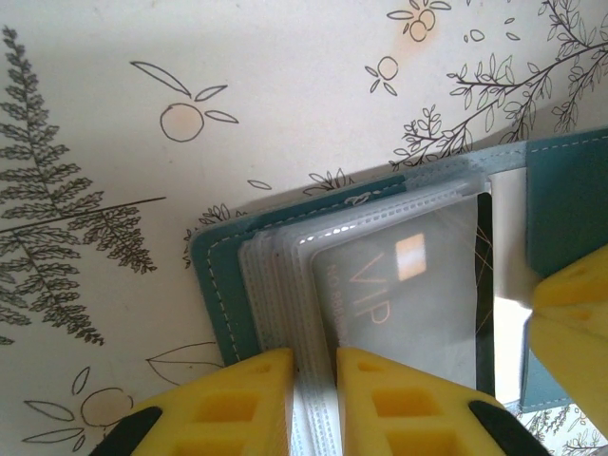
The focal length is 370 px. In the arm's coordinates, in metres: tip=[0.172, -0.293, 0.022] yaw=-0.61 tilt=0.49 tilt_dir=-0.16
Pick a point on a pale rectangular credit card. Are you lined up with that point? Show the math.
Pale rectangular credit card: at (399, 285)
Going straight down, the gripper lands at: (314, 363)
Offset right in the image ~ 0.023 m
Offset up in the image ~ 0.018 m
Image right, in the arm's axes = (cos(yaw), sin(yaw)) = (cos(-0.61), sin(-0.61)) = (0.820, -0.573)
Image up, in the arm's axes = (-sin(yaw), cos(yaw)) = (0.573, 0.820)
Move = offset right * image right + offset up * image up = 0.023 * (0.820, -0.573) + 0.018 * (0.573, 0.820) = (0.029, 0.002) m
New position = tip + move = (0.172, -0.293) + (0.029, 0.002) = (0.201, -0.291) m
Length of the move = sqrt(0.029**2 + 0.002**2) = 0.029 m
Lined up (within 0.02 m)? 0.029 >= 0.02, so no
